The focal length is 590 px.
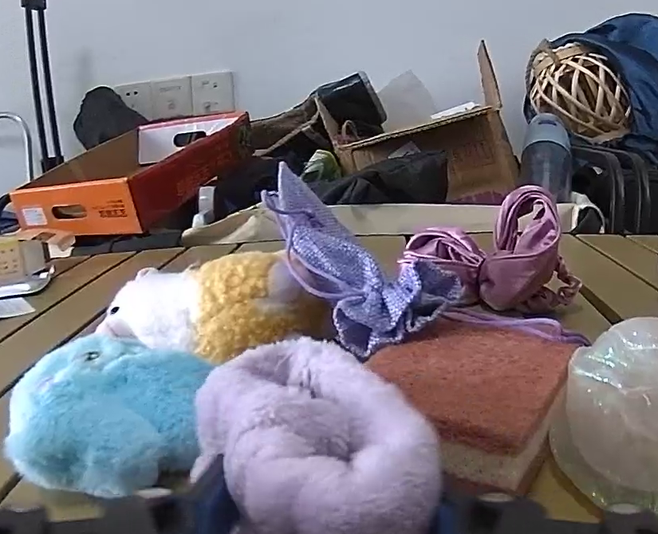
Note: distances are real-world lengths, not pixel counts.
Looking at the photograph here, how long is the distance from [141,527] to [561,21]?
4.027 feet

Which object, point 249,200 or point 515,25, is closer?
point 249,200

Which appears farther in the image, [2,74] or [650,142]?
[2,74]

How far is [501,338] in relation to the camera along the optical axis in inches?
9.19

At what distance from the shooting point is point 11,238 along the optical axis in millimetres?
566

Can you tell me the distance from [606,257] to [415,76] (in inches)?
23.76

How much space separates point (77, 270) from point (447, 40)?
84.1cm

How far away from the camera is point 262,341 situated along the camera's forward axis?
0.876ft

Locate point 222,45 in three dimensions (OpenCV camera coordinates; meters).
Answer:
(-0.213, -0.455, 1.140)

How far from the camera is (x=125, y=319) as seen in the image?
29.2 cm

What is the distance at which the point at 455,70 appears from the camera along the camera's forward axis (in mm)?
1107

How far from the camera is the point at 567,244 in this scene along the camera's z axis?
561mm

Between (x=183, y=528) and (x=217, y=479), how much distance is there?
2.3cm

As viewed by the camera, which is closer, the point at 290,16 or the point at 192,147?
the point at 192,147

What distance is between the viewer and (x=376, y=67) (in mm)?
1123

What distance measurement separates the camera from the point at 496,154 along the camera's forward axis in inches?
30.19

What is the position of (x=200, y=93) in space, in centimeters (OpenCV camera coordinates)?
(-26.2, -36.1, 117.0)
